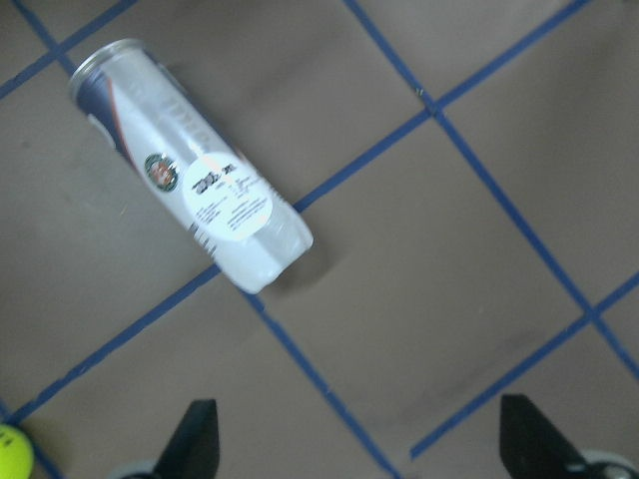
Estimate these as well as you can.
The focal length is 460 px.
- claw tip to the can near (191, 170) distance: 23.5 centimeters
